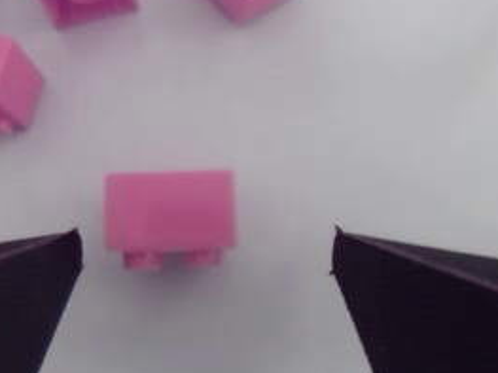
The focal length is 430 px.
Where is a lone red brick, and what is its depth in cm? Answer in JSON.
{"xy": [169, 209], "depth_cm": 10.1}
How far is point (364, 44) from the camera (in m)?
0.15
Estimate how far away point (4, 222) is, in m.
0.13
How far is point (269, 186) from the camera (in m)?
0.13
